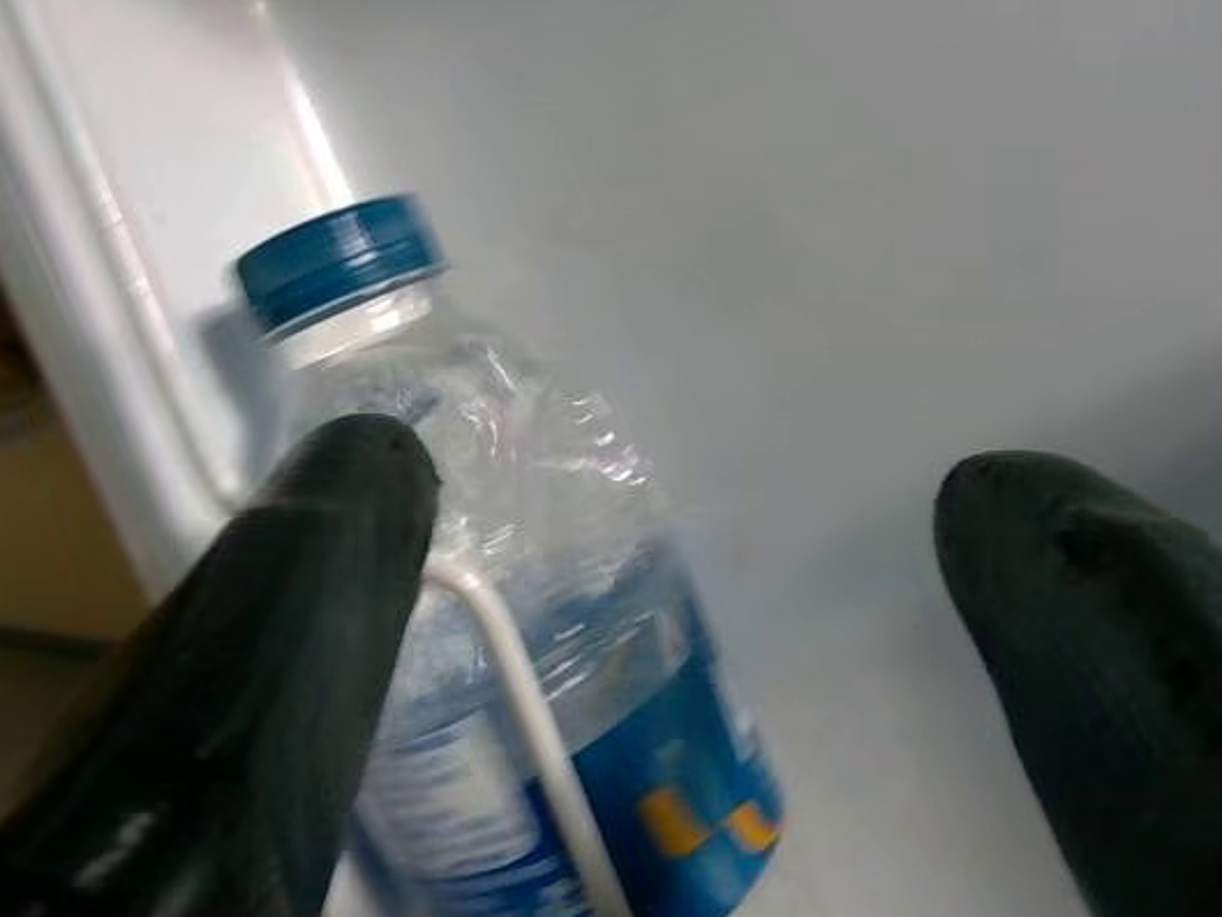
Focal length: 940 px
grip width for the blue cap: 1.4 centimetres
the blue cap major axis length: 3.1 centimetres
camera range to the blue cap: 14.4 centimetres
